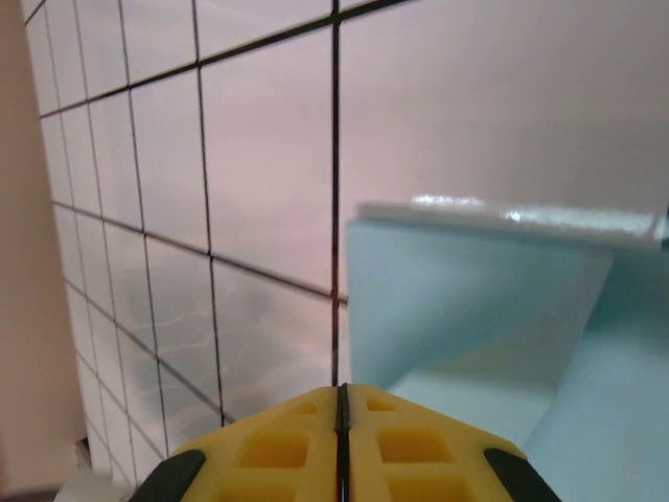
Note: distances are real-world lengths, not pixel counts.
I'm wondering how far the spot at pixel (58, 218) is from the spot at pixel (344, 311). 19.6 inches
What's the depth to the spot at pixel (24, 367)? 24.1 inches
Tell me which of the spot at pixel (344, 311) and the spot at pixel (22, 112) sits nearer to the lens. The spot at pixel (344, 311)
